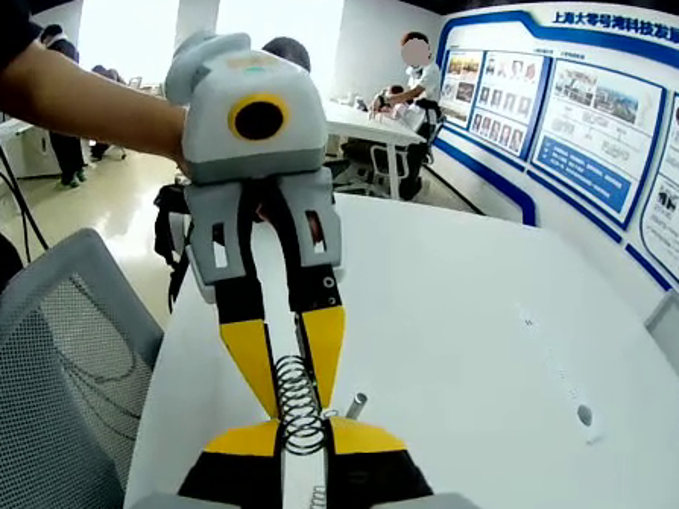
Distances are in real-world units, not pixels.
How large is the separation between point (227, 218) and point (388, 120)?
9.604 feet

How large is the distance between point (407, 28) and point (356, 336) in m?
4.827

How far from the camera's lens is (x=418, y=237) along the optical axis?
71.0cm

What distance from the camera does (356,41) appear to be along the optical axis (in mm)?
3725

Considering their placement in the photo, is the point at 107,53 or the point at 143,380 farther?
the point at 107,53

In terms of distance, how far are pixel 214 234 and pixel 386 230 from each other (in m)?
0.577

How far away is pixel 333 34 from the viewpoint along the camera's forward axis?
362.5 cm

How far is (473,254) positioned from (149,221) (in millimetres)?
2174

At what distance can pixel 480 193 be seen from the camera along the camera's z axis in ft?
10.819

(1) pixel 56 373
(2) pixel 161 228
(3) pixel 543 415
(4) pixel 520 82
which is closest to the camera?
(1) pixel 56 373

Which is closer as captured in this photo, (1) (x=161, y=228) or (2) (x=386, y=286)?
(2) (x=386, y=286)

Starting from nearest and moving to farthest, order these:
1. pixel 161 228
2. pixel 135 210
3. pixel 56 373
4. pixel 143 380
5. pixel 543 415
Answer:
pixel 56 373, pixel 143 380, pixel 543 415, pixel 161 228, pixel 135 210

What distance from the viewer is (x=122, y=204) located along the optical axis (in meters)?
2.184

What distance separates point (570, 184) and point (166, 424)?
2.798 meters

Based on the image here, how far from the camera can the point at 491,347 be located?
444mm

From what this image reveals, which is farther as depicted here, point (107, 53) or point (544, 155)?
point (107, 53)

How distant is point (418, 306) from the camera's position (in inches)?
19.61

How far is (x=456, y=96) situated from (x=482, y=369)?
4.203m

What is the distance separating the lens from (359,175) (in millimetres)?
2817

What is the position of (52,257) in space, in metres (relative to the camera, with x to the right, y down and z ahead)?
(-0.269, -0.001, 0.213)

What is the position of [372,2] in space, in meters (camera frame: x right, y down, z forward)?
(0.574, -3.535, 3.459)

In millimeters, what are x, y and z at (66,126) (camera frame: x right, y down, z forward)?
(-265, -133, 212)

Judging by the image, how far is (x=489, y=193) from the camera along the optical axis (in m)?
3.129
